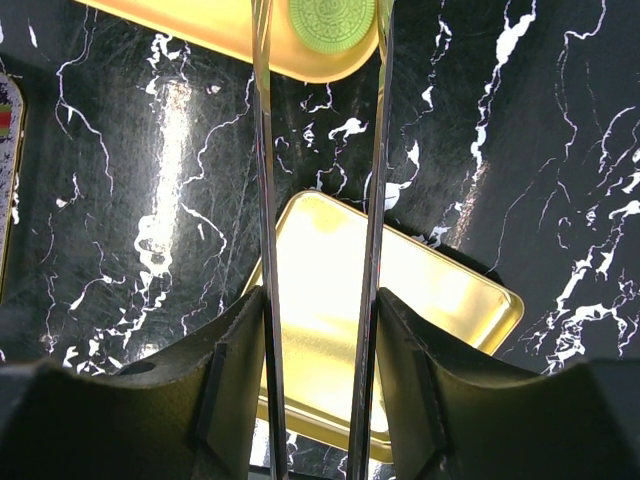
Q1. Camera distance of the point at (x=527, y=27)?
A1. 8.4 in

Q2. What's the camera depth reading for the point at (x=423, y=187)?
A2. 9.7 in

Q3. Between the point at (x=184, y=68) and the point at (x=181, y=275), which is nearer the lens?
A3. The point at (x=184, y=68)

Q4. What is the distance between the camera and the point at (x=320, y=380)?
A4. 11.8 in

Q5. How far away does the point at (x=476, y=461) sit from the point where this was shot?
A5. 2.2 in

